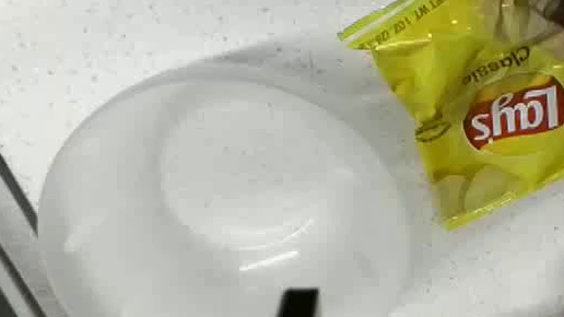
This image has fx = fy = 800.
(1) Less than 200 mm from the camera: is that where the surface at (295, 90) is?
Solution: no
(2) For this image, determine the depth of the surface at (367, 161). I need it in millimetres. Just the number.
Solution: 467
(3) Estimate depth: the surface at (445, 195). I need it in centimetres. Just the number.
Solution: 50.1
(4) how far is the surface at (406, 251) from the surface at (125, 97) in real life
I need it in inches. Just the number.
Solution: 7.0
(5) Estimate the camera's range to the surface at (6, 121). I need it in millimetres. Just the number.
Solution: 498
